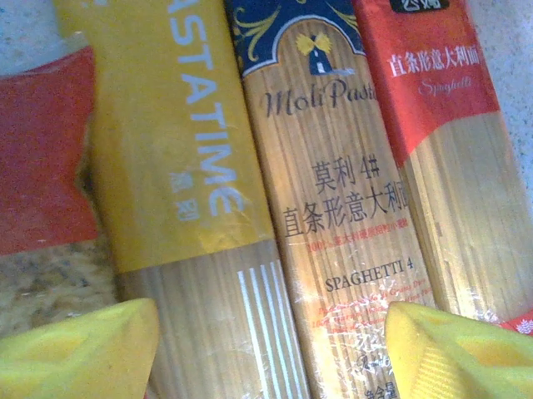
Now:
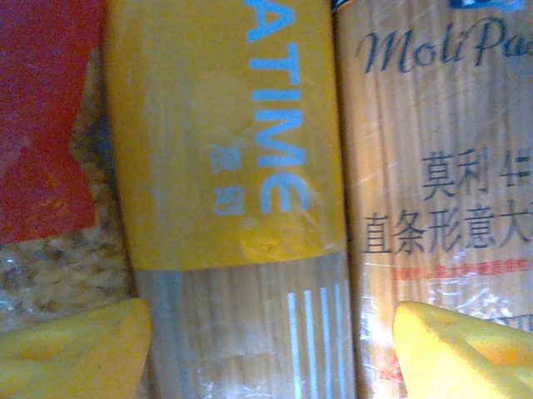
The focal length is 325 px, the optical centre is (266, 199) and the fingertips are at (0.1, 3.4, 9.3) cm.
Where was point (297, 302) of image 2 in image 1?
[245, 277]
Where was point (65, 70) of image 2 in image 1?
[69, 130]
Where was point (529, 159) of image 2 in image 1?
[375, 160]
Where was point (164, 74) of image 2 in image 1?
[133, 130]
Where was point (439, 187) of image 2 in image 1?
[325, 184]
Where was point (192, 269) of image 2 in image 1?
[166, 263]
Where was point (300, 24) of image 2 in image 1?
[220, 90]
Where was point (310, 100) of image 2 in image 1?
[234, 137]
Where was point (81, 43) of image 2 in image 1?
[79, 111]
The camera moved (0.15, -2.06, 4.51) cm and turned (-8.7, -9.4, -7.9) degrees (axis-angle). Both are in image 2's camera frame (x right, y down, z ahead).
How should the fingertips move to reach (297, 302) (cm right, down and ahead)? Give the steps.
Match in image 1: (245, 277)
Lens distortion: small
Without the rotation = (245, 277) rotated by (8.7, 9.4, 7.9) degrees = (291, 226)
Parallax in y = 226 - 302 = -76 px
Pixels from centre = 226 - 199 = 27 px
Depth = (focal length * move down - pixels from centre * move ahead) / parallax = (325 * (-2.06) - 27 * 4.51) / (-76) = (-669.5 - 121.77) / (-76) = -791.27 / (-76) = 10.4 cm
Right of the camera = (x - centre x) * depth / focal length = (297 - 266) * 10.4 / 325 = 1.0 cm
Down from the camera = (y - centre y) * depth / focal length = (302 - 199) * 10.4 / 325 = 3.3 cm
Offset = (right, down, depth) - fingertips = (1.0, 3.3, 10.4) - (0.1, 3.4, 9.3) = (0.9, -0.1, 1.1) cm
Would the fingertips close on that exact spot? maybe
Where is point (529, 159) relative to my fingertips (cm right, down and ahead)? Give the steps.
Match in image 1: (375, 160)
Lens distortion: small
Without the rotation = (375, 160) rotated by (8.7, 9.4, 7.9) degrees = (451, 125)
Parallax in x = 451 - 529 = -78 px
Pixels from centre = 451 - 266 = 185 px
Depth = (focal length * move right - pixels from centre * move ahead) / parallax = (325 * 0.15 - 185 * 4.51) / (-78) = (48.75 - 834.35) / (-78) = -785.6 / (-78) = 10.1 cm
Right of the camera = (x - centre x) * depth / focal length = (529 - 266) * 10.1 / 325 = 8.2 cm
Down from the camera = (y - centre y) * depth / focal length = (159 - 199) * 10.1 / 325 = -1.2 cm
Offset = (right, down, depth) - fingertips = (8.2, -1.2, 10.1) - (0.1, 3.4, 9.3) = (8.1, -4.6, 0.8) cm
Would the fingertips close on that exact spot? no
